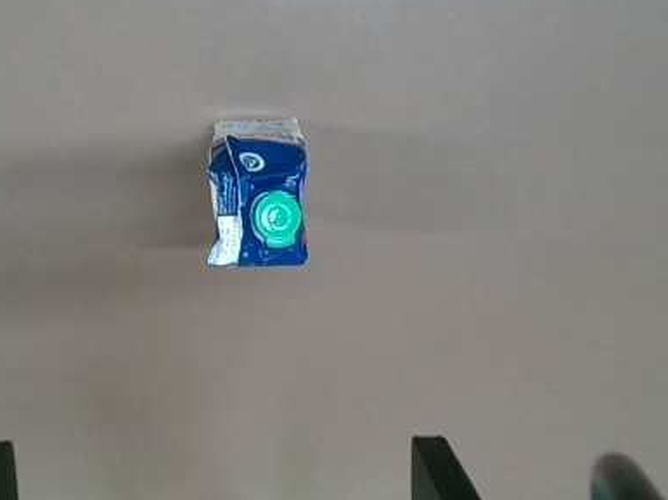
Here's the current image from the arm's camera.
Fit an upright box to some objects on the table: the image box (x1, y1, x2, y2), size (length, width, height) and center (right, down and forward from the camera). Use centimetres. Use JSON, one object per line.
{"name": "blue milk carton", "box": [208, 119, 308, 266], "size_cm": [8.0, 6.4, 20.2], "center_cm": [-6.0, -5.7, 51.9]}

